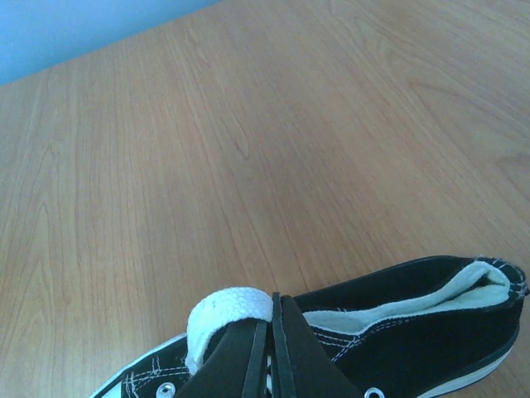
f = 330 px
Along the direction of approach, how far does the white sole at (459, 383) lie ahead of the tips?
0.03 meters
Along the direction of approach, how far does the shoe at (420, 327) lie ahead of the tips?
0.04 meters
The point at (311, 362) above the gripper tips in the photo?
no
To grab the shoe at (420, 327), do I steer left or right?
right
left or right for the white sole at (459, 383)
right
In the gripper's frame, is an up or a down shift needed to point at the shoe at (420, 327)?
down
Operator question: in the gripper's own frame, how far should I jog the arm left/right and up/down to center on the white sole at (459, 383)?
right 0.09 meters, down 0.07 meters
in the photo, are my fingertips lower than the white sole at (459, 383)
no
